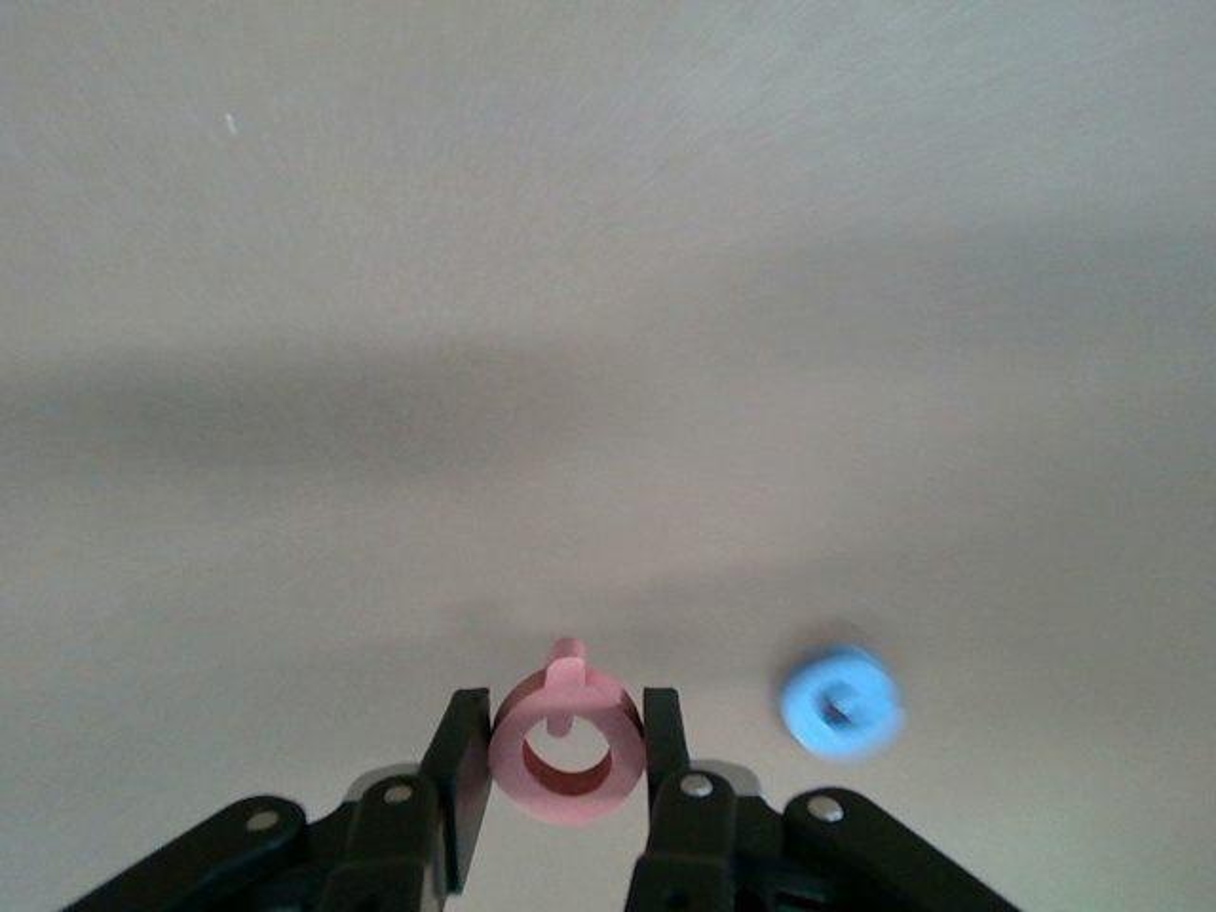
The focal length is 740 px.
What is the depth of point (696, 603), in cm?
20.3
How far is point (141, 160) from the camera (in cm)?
16.3
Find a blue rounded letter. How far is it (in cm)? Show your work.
Pixel: (840, 702)
Endpoints: (791, 733), (891, 679)
Apparent size = sqrt((891 - 791)**2 + (733 - 679)**2) = 114 px
True size ~ 3.2 cm
Depth = focal length * true size / apparent size = 740 * 3.2 / 114 = 20.8 cm
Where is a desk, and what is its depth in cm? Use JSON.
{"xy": [608, 285], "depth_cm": 17.6}
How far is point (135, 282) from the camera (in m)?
0.170
